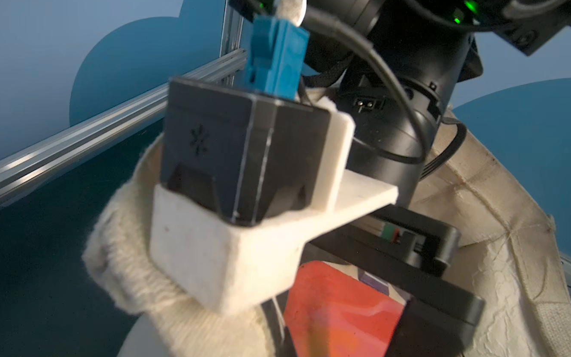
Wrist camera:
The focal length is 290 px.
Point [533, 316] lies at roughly 24.2 centimetres from the camera.
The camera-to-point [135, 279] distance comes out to 6.2 centimetres.
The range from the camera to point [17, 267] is 31.4 centimetres.
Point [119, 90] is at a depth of 45.6 centimetres.
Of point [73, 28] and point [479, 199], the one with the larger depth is point [73, 28].
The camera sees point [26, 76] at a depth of 32.5 centimetres.
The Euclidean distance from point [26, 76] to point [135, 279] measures 41.1 centimetres.
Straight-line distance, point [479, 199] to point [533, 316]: 9.0 centimetres.
